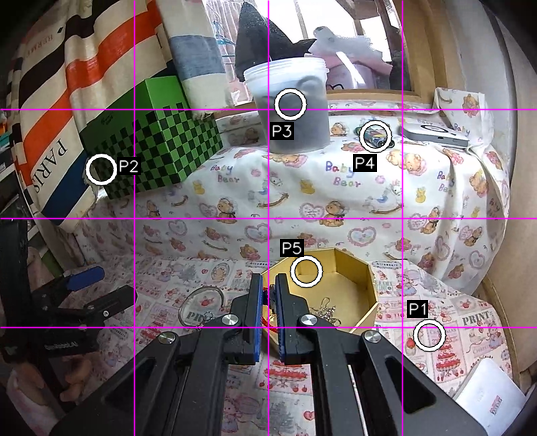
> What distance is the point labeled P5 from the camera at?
25.1 centimetres
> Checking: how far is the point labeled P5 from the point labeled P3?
19.4 centimetres
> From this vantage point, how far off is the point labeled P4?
19.7 centimetres
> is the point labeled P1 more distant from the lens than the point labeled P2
no
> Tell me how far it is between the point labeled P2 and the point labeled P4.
38.2 centimetres
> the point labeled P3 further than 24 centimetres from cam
no
